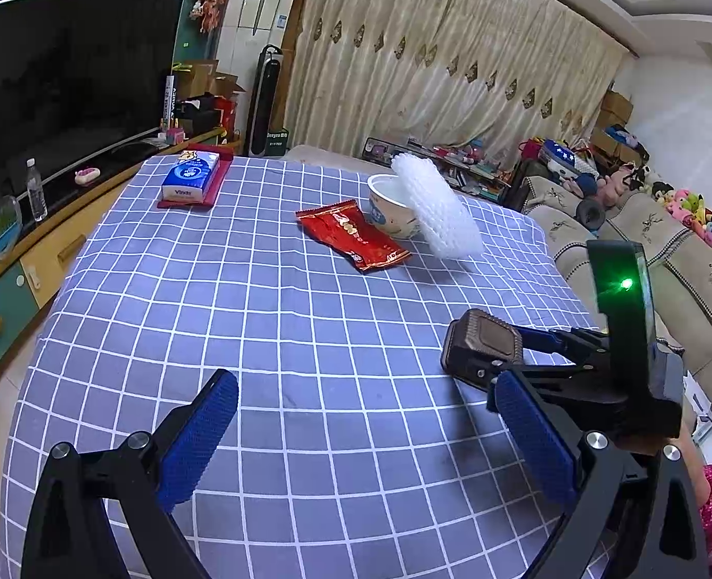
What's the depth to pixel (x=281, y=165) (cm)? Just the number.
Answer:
42.3
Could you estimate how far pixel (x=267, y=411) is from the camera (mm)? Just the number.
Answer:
180
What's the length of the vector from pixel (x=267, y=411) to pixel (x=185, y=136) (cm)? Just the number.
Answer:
187.7
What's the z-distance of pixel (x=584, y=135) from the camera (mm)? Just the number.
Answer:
2117
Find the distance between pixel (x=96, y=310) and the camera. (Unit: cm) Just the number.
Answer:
18.9
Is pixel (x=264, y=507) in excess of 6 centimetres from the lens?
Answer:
yep
